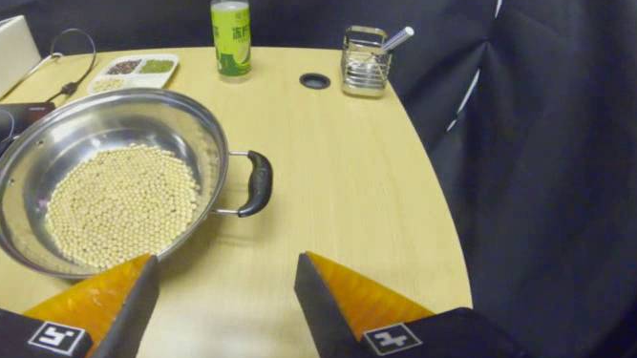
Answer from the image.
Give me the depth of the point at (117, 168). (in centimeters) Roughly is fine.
31 cm
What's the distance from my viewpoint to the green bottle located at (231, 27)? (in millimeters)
402 mm
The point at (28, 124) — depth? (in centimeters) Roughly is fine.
27 cm
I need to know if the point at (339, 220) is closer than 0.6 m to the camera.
yes
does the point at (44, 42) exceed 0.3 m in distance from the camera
yes
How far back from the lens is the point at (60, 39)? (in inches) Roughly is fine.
19 in
